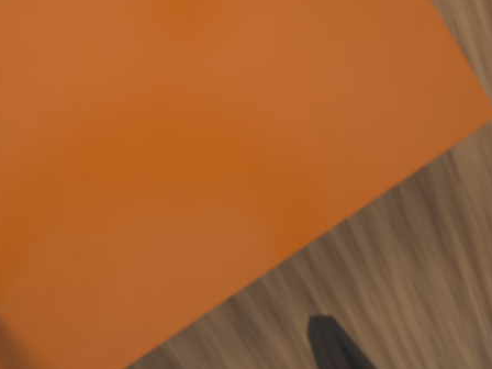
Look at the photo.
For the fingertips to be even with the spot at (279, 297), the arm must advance 0.063 m.
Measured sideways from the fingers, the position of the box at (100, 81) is 0.009 m to the left.
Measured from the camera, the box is 0.096 m away.
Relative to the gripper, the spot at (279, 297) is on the right.
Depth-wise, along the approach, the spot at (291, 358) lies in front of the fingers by 0.063 m.
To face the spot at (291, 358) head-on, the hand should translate 0.058 m to the right and 0.078 m down.
